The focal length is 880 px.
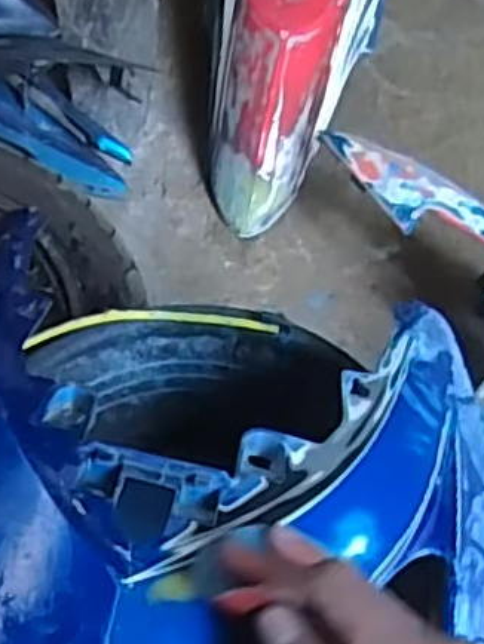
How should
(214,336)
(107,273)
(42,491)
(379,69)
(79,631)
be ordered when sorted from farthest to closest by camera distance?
(379,69), (107,273), (214,336), (42,491), (79,631)

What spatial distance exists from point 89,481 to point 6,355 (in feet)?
0.345

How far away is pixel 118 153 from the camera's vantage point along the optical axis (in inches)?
37.18

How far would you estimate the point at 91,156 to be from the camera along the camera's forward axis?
38.19 inches

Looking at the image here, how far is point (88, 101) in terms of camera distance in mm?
990

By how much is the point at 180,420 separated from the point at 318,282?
323 mm

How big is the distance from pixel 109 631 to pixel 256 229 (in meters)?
0.689

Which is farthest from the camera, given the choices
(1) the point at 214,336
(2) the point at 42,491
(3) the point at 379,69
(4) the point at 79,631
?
(3) the point at 379,69

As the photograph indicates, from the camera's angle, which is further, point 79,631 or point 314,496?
point 314,496

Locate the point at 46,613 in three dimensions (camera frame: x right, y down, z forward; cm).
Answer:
(-7.5, 11.3, 32.4)

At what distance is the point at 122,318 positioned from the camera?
0.598 m

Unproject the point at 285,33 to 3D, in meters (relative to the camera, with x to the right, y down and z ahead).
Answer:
(0.041, -0.286, 0.938)

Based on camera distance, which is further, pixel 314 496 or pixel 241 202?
pixel 241 202

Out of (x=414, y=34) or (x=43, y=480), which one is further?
(x=414, y=34)

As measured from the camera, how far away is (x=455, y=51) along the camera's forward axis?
1135mm

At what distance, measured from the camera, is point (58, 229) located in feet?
2.783

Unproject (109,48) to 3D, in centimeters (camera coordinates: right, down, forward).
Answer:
(-14.4, -28.9, 96.9)

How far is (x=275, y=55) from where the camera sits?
938 millimetres

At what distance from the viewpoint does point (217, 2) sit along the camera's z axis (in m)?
0.989

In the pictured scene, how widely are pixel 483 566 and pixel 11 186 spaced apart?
0.600 metres

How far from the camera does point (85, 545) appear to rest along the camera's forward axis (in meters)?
0.345

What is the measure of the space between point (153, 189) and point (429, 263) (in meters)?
0.307

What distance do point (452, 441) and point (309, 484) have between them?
5.70 inches
